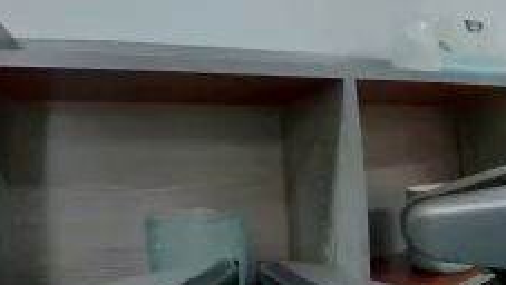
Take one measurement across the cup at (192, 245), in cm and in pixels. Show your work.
Physical span ≈ 7.3 cm
Endpoints: (145, 239), (249, 253)
Span in the image = √((249 - 145)² + (253 - 239)²) = 105 px
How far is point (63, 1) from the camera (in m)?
0.34
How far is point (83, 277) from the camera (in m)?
0.29
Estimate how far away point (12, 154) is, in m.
0.29
